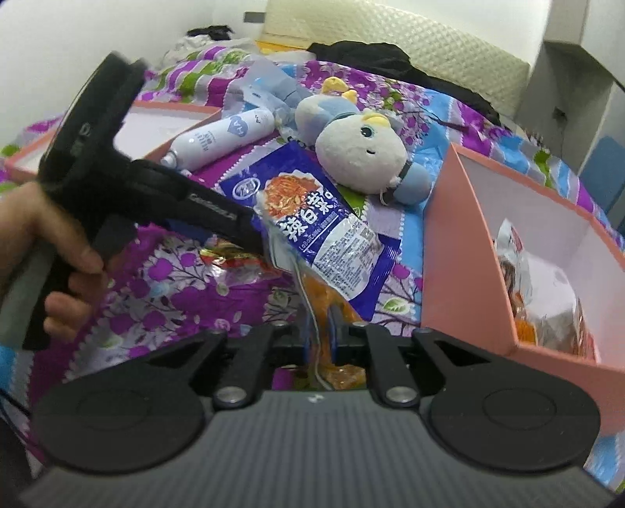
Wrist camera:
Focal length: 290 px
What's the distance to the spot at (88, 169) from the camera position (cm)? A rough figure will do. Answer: 11 cm.
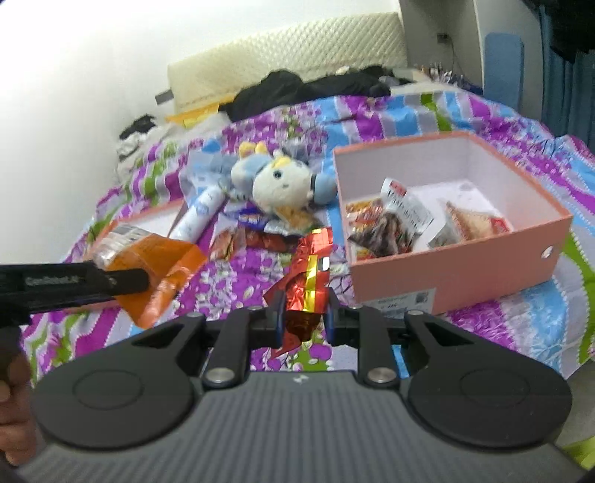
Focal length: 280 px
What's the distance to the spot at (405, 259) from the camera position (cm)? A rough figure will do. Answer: 26 cm.
